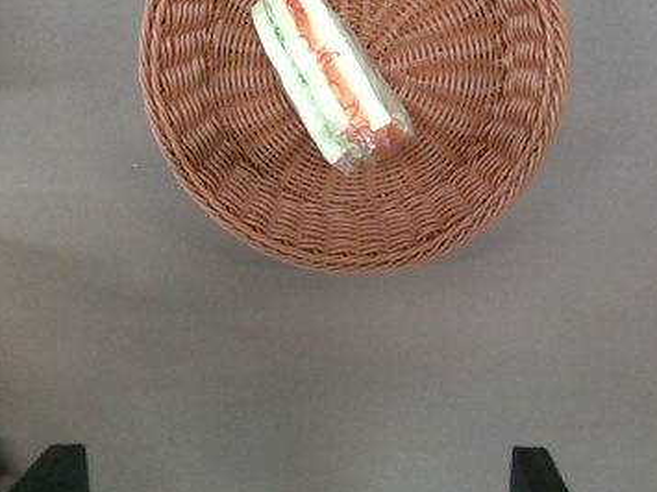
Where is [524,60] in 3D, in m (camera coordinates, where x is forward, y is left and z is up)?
(0.498, -0.139, 0.131)

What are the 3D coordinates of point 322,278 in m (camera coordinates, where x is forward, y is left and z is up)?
(0.602, 0.004, -0.027)

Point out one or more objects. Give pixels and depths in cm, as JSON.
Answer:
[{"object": "basket", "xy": [465, 184], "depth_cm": 53.7}, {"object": "sandwich", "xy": [330, 73], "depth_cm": 44.5}]

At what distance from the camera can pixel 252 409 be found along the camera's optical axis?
0.651 m

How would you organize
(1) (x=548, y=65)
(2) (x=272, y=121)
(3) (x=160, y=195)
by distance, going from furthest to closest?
(3) (x=160, y=195)
(2) (x=272, y=121)
(1) (x=548, y=65)

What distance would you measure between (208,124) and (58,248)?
0.177 meters

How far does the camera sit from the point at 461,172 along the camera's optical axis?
54.1cm

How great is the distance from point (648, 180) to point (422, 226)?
18.7 centimetres

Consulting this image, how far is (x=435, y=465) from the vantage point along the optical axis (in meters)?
0.660

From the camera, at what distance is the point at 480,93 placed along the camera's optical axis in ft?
1.728

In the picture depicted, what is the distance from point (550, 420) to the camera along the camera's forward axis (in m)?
0.638

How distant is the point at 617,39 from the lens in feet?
1.708

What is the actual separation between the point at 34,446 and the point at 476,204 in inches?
18.28

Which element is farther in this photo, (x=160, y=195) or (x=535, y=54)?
(x=160, y=195)

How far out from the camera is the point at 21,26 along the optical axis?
1.787ft

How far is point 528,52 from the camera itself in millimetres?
492

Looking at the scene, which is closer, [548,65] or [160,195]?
[548,65]

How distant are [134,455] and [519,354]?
363 millimetres
